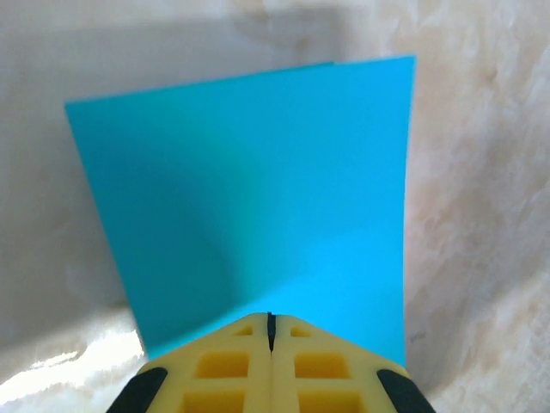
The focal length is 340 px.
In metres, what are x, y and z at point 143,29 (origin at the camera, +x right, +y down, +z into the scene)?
(-0.034, -0.049, 0.091)

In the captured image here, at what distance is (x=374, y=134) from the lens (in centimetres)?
10.4

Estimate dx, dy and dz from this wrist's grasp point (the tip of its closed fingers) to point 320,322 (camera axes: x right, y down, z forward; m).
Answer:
(0.016, 0.002, 0.015)

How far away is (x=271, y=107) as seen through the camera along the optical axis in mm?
88

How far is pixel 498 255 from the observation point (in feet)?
0.772

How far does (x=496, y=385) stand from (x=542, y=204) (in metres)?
0.152

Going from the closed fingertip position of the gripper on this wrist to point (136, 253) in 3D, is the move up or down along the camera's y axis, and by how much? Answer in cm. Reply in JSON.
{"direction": "up", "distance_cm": 2.3}

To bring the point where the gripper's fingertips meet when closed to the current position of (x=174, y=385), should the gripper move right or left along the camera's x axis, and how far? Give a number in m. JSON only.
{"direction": "left", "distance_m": 0.018}

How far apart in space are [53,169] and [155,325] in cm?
4.9

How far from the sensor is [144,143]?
3.05 inches

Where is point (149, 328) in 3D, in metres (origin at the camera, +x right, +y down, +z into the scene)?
(-0.032, 0.032, 0.091)

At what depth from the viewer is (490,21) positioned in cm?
17.7

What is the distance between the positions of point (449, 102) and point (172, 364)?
0.174 metres

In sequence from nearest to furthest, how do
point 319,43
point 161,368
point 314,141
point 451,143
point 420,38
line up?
point 161,368, point 314,141, point 319,43, point 420,38, point 451,143

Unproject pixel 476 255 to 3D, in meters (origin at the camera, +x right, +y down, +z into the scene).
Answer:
(0.134, 0.029, 0.217)

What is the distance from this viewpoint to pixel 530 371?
0.318 m

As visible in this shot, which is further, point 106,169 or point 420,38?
point 420,38

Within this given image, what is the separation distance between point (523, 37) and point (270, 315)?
227mm

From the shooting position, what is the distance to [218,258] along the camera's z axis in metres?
0.090

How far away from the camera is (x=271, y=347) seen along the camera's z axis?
0.239ft

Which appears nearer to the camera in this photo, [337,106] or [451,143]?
[337,106]

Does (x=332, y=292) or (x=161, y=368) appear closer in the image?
(x=161, y=368)

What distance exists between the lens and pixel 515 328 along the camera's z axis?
10.90 inches

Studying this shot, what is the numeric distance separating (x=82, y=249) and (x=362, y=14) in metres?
0.129

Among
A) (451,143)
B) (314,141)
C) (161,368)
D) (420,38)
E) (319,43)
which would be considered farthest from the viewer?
(451,143)

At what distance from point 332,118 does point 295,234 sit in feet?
0.115

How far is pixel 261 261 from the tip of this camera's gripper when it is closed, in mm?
20
